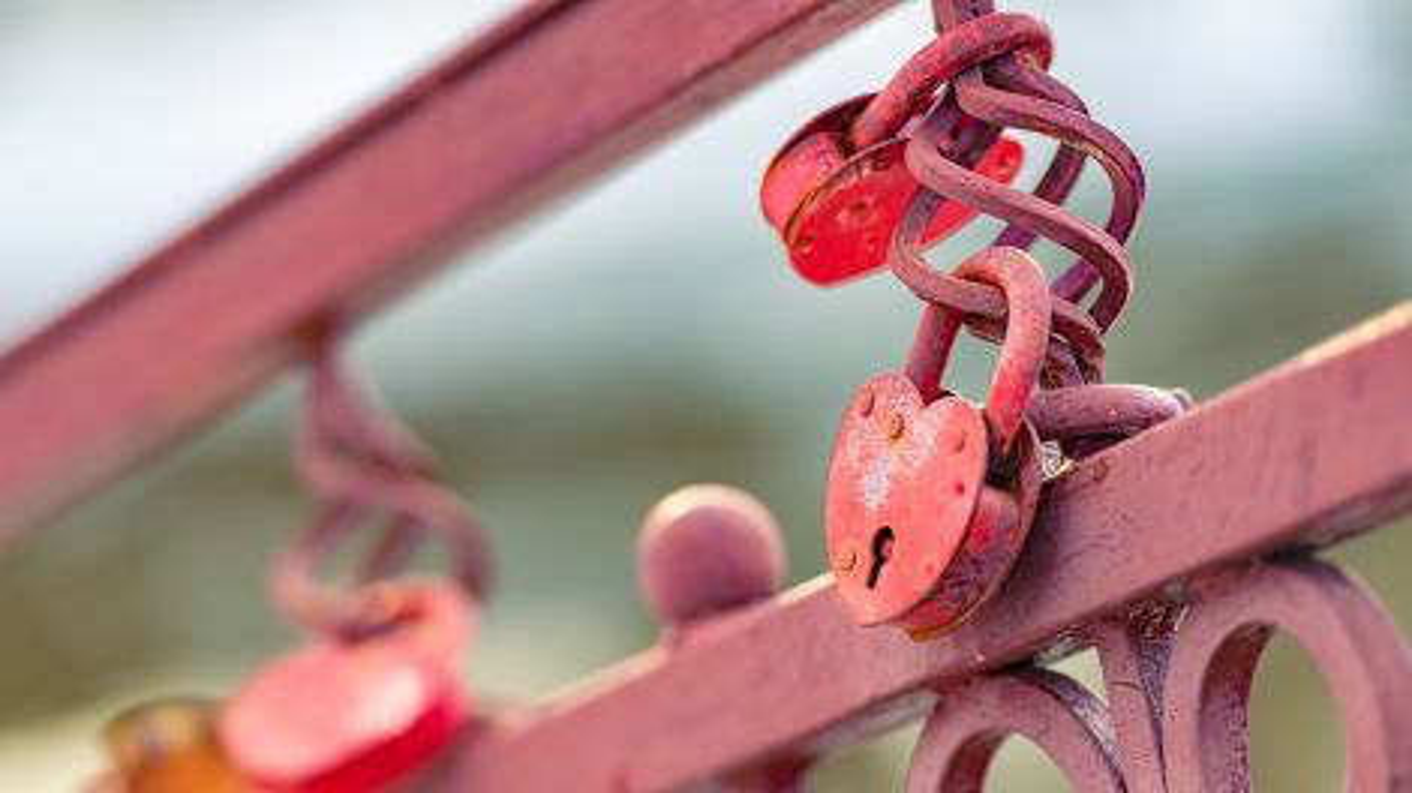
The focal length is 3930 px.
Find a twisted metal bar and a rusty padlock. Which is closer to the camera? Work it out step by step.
Twisted metal bar: pixel (359, 497), depth: about 119.1 cm
Rusty padlock: pixel (938, 470), depth: about 79.1 cm
Compare the depths: 79.1 < 119.1
Closer: rusty padlock
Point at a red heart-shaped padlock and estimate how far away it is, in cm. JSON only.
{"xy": [899, 494], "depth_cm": 80.2}
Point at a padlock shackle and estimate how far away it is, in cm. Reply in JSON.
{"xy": [1013, 343], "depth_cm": 78.4}
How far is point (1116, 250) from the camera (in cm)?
79.8
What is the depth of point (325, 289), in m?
1.16
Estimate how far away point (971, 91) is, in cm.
81.2
